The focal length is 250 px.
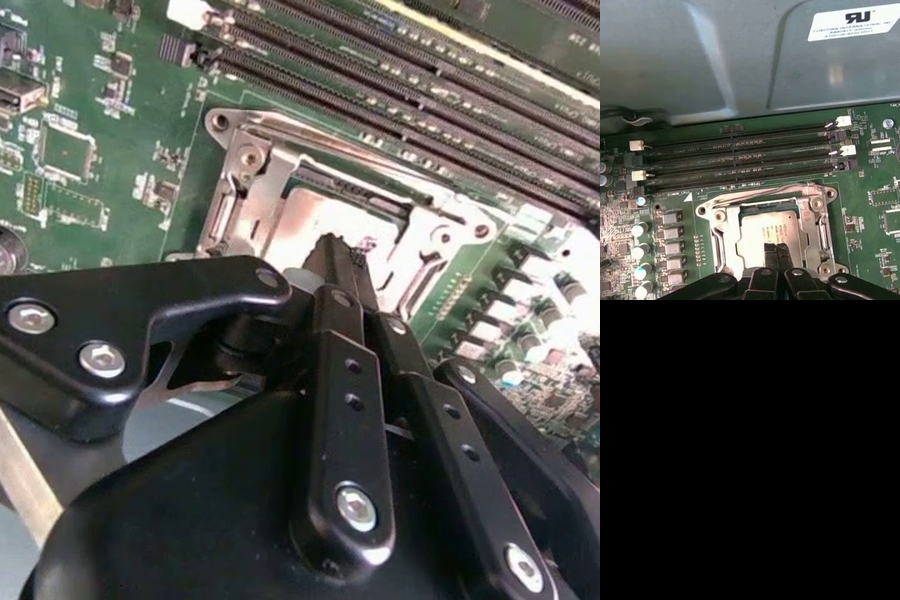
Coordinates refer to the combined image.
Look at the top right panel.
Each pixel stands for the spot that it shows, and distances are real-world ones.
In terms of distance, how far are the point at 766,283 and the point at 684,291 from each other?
1.23 inches

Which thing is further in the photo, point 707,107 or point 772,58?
point 707,107

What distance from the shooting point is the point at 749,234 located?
0.17 m

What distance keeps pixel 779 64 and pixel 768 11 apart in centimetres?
3.6

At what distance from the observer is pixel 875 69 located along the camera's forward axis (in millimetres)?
127

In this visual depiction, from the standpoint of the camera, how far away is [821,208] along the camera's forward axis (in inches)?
6.91

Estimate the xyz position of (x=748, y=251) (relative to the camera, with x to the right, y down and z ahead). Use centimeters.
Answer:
(-0.1, 7.0, 17.3)

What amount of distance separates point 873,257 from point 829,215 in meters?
0.04

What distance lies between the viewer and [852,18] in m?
0.08

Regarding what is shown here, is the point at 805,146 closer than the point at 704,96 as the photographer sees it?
No

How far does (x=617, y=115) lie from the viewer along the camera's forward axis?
0.15m

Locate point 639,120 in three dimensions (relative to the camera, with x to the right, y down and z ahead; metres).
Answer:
(-0.073, -0.019, 0.170)

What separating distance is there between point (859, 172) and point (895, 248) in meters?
0.06

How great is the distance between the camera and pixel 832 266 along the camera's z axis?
0.564 feet

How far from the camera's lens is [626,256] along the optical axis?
182 millimetres

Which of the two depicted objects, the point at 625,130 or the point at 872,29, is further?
the point at 625,130

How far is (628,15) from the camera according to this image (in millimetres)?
76
